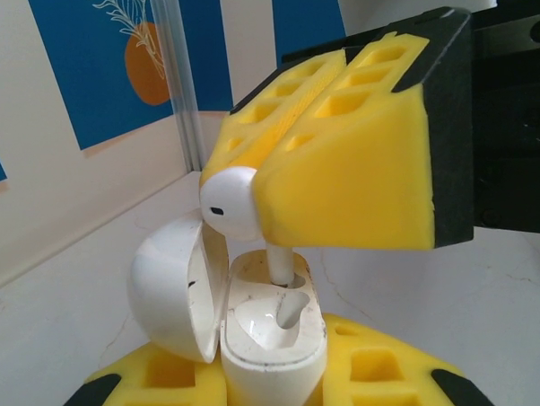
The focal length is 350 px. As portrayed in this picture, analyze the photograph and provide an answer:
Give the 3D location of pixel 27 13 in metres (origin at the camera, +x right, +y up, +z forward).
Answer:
(-0.351, 0.273, 0.505)

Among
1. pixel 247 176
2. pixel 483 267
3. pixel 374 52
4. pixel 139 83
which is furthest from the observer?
pixel 139 83

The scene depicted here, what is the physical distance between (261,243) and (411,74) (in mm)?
465

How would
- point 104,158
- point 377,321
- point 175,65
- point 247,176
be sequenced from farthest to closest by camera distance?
point 175,65, point 104,158, point 377,321, point 247,176

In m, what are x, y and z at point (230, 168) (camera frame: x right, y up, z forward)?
(-0.008, 0.007, 0.072)

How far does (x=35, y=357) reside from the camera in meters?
0.370

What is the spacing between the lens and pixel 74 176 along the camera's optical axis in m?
0.598

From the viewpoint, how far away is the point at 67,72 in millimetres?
568

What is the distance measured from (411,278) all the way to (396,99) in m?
0.405

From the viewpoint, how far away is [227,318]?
0.222 ft

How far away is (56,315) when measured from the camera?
42.4 cm

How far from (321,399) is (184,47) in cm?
80.5

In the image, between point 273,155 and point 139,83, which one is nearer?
point 273,155

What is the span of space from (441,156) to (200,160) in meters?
0.815

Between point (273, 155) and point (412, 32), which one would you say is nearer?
point (273, 155)

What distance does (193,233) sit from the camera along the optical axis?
2.77 inches

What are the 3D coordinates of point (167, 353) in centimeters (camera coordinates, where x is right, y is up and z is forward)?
(-2.0, -2.9, 6.9)

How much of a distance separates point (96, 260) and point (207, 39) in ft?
1.601

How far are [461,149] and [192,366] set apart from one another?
0.074 metres

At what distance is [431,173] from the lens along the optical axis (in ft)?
0.229

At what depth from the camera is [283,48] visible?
0.669m

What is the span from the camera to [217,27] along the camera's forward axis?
27.87 inches

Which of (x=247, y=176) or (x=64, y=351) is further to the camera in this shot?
(x=64, y=351)
